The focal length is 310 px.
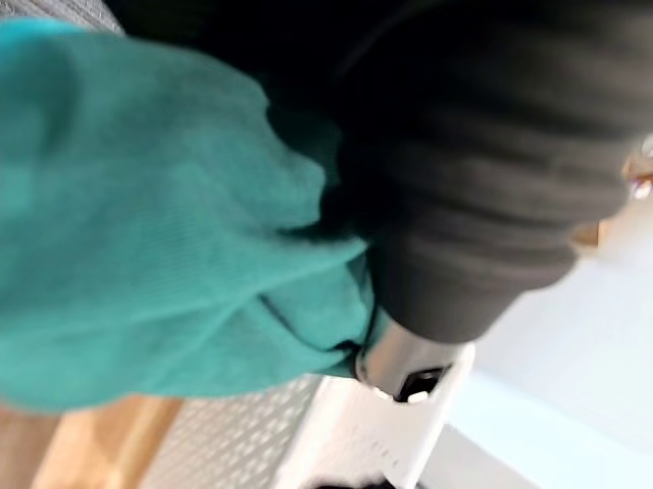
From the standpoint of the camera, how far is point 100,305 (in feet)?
0.224

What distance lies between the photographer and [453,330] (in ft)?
0.338

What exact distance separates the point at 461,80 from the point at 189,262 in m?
0.076

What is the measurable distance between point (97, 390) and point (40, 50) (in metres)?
0.084

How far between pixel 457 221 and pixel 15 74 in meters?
0.112

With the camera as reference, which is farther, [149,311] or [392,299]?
[392,299]

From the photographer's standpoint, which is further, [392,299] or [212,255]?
[392,299]

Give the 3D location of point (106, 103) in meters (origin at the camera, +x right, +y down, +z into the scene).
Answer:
(-0.054, -0.035, 0.072)

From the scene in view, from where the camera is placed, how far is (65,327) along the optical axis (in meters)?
0.069

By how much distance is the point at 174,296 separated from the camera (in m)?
0.073

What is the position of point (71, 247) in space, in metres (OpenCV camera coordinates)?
(-0.059, -0.002, 0.069)

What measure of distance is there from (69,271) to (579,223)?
0.447 ft

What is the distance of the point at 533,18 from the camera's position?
0.060m

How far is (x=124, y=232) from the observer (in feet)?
0.232

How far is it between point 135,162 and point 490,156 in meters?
0.087

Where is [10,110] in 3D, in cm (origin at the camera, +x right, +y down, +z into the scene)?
(-7.1, -3.2, 6.7)

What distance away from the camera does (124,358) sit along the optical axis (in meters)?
0.081

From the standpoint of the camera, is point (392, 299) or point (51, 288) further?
point (392, 299)

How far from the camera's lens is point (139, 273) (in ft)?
0.232

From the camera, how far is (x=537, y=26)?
0.061 m

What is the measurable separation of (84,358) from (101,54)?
0.242ft
